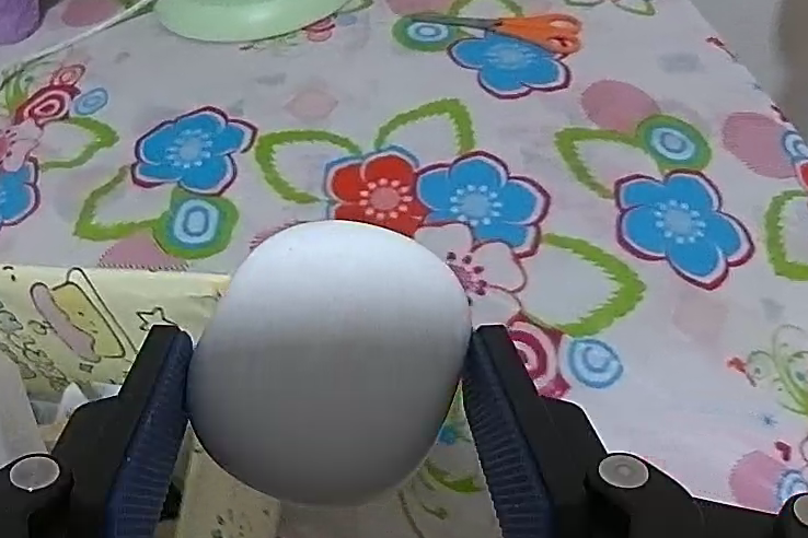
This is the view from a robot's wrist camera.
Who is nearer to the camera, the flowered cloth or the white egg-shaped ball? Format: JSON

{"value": "white egg-shaped ball"}

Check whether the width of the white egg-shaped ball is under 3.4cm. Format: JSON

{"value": false}

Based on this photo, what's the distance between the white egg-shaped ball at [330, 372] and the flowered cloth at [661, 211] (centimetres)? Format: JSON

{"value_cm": 28.7}

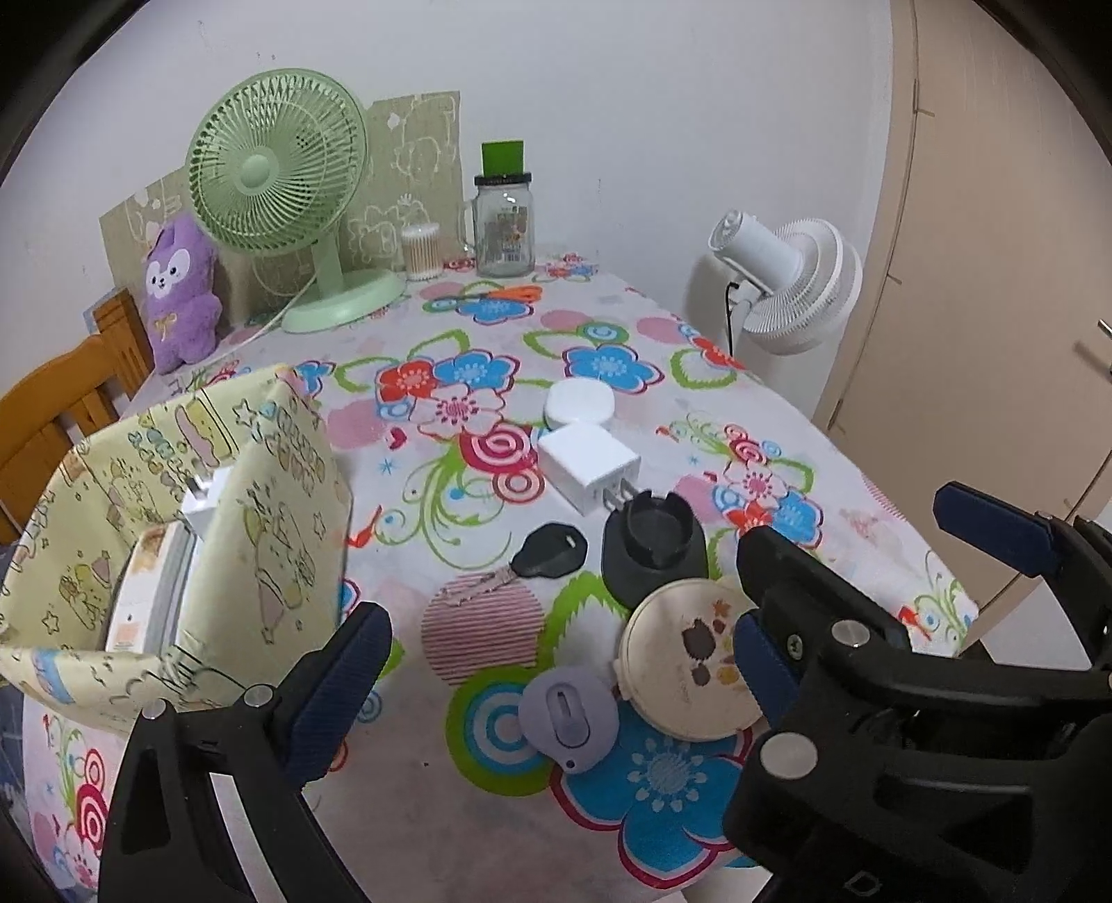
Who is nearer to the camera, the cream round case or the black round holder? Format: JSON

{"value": "cream round case"}

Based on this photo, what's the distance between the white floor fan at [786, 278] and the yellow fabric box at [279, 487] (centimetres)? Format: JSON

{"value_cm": 76.4}

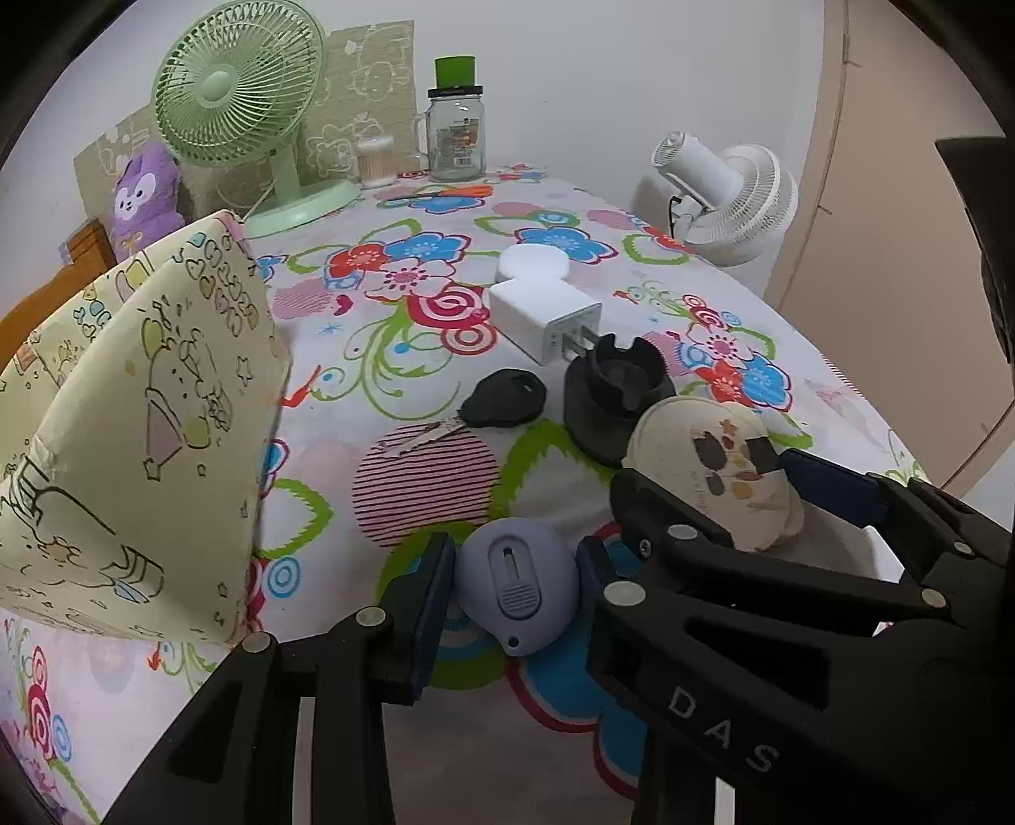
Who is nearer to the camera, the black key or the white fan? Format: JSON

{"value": "black key"}

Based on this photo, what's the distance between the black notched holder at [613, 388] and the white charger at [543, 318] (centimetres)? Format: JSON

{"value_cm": 4.7}

